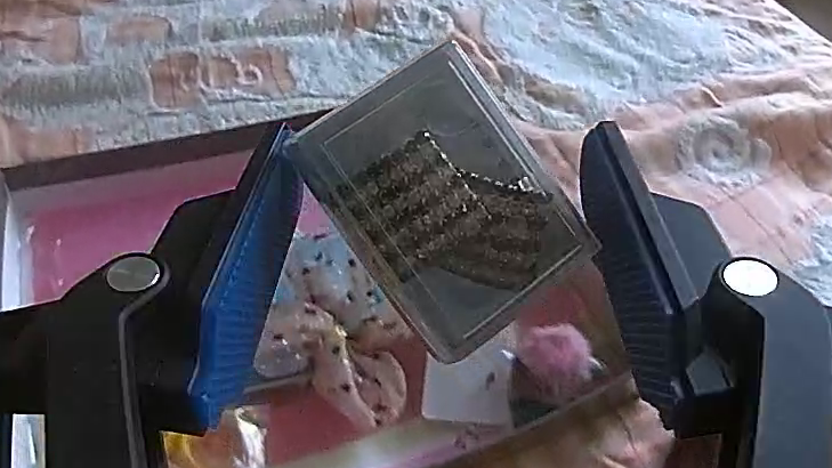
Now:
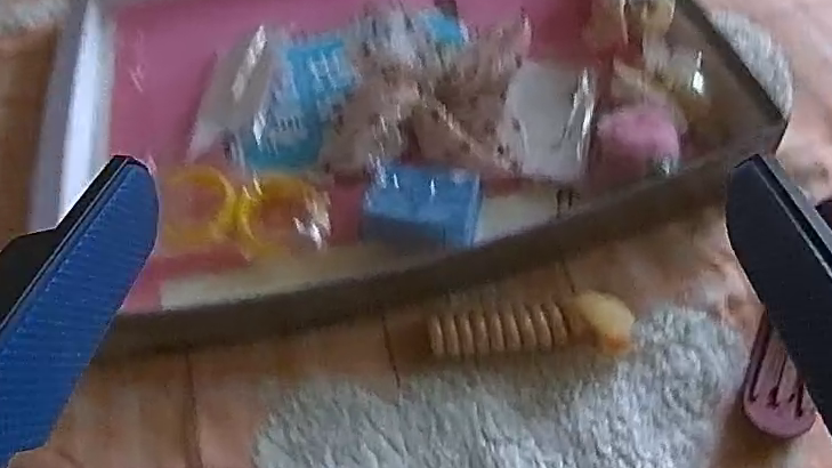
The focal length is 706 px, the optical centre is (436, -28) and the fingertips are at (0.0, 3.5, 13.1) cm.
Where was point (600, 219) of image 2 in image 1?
[505, 444]
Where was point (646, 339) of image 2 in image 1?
out of view
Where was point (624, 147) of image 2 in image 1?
[525, 380]
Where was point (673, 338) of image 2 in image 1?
out of view
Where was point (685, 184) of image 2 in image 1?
[582, 408]
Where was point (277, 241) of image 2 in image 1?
out of view
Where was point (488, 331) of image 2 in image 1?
out of view
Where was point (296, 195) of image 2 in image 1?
[230, 427]
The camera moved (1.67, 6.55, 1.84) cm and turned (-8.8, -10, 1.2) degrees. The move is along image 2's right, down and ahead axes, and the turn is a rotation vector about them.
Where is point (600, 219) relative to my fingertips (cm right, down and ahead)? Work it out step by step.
Match in image 1: (505, 444)
Lens distortion: too large to triangulate
Estimated depth ≈ 24.4 cm
Right of the camera ≈ 6.1 cm
Down from the camera ≈ 9.1 cm
From the fingertips = (right, down, depth) − fingertips = (6.1, 9.1, 24.4) − (0.0, 3.5, 13.1) = (6.1, 5.6, 11.3) cm
Between the fingers? no
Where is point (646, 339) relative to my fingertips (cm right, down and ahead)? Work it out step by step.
Match in image 1: out of view, so can't triangulate
Estimated depth ≈ 23.2 cm
Right of the camera ≈ 7.9 cm
Down from the camera ≈ 13.9 cm
From the fingertips = (right, down, depth) − fingertips = (7.9, 13.9, 23.2) − (0.0, 3.5, 13.1) = (7.9, 10.4, 10.1) cm
Between the fingers? no
